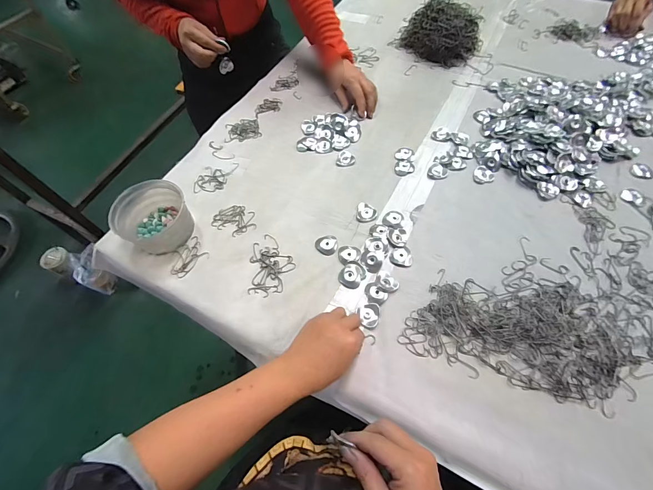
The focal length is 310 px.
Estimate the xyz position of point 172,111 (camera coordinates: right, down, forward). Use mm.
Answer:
(-693, -598, 1414)

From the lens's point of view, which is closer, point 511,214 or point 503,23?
point 511,214

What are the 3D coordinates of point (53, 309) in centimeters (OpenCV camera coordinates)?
(-114.6, 27.2, 132.1)

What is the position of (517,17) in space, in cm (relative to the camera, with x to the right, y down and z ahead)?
(52.7, -62.9, 87.0)

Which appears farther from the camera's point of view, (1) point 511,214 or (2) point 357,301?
(1) point 511,214

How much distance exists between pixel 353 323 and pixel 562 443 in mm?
291

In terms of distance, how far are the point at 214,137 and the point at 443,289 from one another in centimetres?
54.6

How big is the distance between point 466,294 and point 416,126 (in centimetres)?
37.5

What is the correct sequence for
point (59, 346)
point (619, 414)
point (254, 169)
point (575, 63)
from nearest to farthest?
point (619, 414) < point (254, 169) < point (575, 63) < point (59, 346)

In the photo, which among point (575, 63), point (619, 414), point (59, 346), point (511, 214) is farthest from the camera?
point (59, 346)

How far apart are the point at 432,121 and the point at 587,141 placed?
0.285 m

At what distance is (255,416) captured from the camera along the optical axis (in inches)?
12.96

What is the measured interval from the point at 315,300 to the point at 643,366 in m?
0.448

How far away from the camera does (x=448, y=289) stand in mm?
478

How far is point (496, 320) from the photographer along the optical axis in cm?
44.9

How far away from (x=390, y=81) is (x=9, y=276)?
70.57 inches

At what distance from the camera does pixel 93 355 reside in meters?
1.283

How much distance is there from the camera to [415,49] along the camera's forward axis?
786 millimetres

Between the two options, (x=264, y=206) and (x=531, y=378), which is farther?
(x=264, y=206)

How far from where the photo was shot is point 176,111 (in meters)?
1.417

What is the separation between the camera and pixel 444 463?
1.252ft

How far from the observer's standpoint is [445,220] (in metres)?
0.539

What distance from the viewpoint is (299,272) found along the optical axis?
19.88 inches
